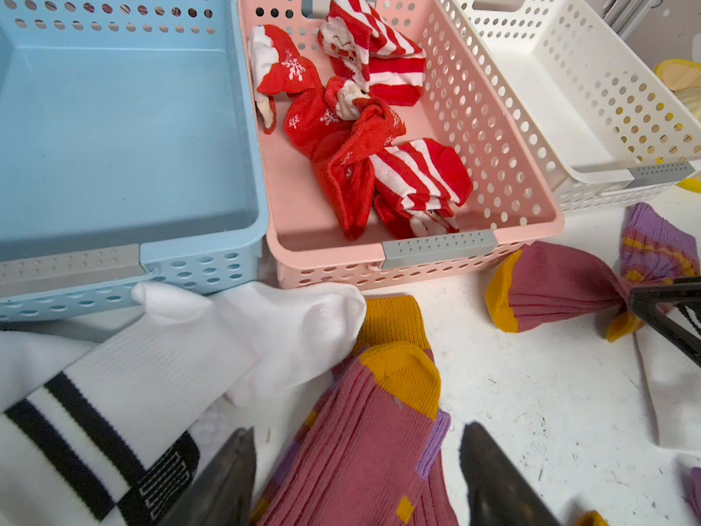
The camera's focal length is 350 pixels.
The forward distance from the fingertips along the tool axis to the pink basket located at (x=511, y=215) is 21 centimeters.
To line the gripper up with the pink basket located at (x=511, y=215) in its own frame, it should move 13 centimeters to the right and 3 centimeters down.
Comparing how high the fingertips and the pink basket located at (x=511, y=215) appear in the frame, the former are lower.
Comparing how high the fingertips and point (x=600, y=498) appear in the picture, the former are higher.
